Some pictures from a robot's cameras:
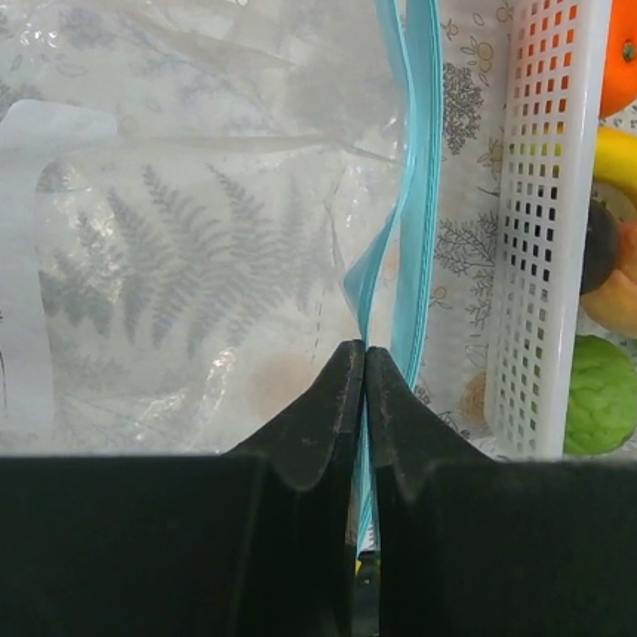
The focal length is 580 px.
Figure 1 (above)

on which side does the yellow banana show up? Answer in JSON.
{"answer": "right"}
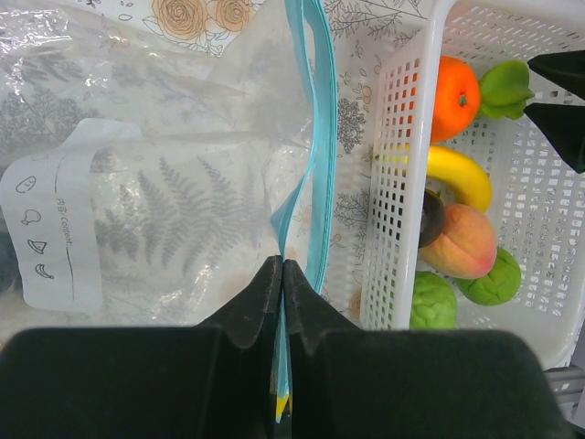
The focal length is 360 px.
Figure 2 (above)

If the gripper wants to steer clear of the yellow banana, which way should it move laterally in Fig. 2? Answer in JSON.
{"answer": "left"}
